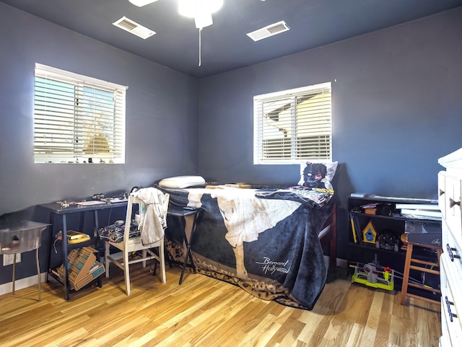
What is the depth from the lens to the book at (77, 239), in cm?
240.8
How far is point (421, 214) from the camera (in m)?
2.20
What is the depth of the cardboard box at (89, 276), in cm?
241.2
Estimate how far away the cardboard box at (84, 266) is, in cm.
238.1
